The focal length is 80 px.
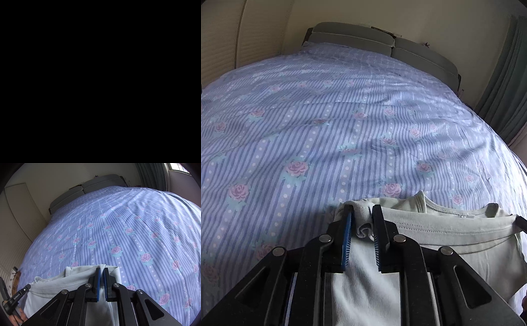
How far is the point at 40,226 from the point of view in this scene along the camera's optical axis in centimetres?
151.5

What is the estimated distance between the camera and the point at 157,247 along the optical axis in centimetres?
13.1

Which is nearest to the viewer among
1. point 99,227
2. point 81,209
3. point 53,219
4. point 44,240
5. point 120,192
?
point 99,227

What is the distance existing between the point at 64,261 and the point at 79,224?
181mm

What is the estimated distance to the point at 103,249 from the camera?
0.176 m

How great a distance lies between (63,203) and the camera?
1318mm

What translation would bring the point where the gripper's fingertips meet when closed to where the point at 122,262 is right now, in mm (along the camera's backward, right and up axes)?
(-13, 38, 12)

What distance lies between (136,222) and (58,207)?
178.9 centimetres

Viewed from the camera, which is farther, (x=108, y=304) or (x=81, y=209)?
(x=81, y=209)

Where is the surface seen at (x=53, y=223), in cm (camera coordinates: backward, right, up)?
(-74.5, -57.2, 29.9)

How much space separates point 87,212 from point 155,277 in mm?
427

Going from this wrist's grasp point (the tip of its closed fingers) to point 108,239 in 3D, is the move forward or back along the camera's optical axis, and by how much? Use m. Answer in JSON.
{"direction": "forward", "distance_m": 0.063}

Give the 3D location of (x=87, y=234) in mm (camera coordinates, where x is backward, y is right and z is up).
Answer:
(-234, -45, 45)

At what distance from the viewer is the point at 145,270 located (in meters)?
0.115

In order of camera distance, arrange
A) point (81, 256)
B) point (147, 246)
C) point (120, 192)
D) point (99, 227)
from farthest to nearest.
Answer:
point (120, 192) > point (99, 227) > point (81, 256) > point (147, 246)

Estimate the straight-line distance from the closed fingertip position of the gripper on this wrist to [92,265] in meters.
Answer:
0.037

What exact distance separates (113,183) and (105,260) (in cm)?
173.0

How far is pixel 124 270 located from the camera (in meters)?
0.130

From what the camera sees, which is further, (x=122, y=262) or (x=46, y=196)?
(x=46, y=196)

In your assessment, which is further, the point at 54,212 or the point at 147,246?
the point at 54,212

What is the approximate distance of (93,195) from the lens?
3.175ft

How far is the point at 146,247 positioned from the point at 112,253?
0.075m

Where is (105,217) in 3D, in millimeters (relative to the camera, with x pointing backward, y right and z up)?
(-270, 12, 117)

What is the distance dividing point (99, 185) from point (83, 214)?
1349mm

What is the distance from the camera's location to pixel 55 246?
0.883 feet

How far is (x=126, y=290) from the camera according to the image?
0.210 feet

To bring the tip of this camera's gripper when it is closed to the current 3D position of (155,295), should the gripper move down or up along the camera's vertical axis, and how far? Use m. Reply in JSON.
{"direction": "down", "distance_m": 0.036}
